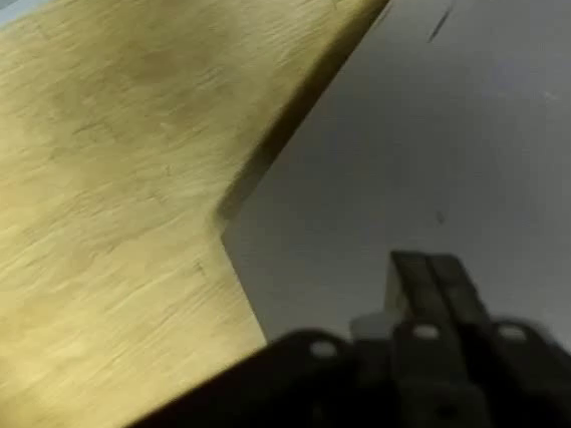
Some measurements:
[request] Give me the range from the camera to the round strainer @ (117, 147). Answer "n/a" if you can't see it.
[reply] n/a
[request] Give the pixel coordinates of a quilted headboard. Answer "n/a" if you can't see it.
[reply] n/a
